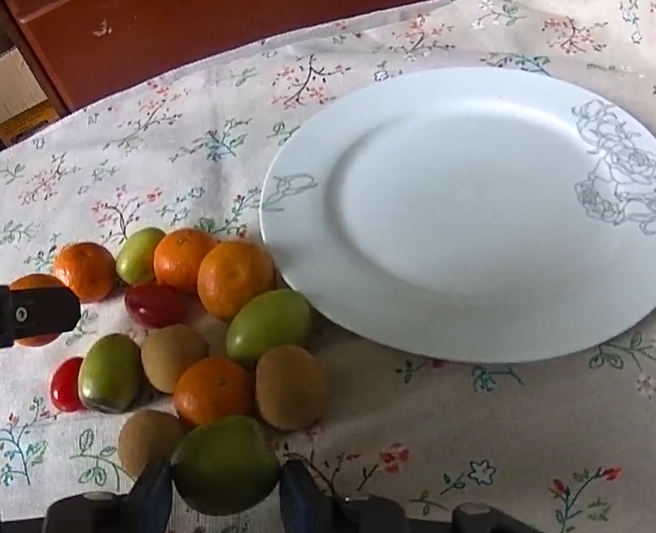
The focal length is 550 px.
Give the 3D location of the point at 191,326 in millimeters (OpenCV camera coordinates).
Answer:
(-59, 26, 234)

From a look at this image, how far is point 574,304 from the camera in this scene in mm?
194

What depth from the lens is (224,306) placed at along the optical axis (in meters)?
0.221

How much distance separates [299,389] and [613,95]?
0.257 m

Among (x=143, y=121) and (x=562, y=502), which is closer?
(x=562, y=502)

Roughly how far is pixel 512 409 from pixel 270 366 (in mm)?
86

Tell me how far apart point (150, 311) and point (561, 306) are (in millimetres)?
170

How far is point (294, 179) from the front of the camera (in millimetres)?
273

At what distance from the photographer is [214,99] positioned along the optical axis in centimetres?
37.3

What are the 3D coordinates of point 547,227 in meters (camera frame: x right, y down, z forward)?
(0.097, -0.019, 0.231)

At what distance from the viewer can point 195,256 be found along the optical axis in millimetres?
239

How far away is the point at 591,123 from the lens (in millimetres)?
263

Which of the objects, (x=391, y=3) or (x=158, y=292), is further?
(x=391, y=3)

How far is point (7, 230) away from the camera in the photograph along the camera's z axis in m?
0.340

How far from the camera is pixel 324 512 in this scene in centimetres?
9.7

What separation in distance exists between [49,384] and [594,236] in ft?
0.841

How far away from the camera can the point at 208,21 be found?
38.3 centimetres

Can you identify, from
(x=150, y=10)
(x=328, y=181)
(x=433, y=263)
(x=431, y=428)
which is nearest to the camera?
(x=431, y=428)

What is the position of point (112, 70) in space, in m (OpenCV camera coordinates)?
(-0.162, -0.160, 0.395)

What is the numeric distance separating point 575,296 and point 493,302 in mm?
33

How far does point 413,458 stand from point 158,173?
23.7 cm

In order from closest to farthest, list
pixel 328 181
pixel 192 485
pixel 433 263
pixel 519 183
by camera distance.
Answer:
1. pixel 192 485
2. pixel 433 263
3. pixel 519 183
4. pixel 328 181

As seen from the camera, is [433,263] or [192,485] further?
[433,263]
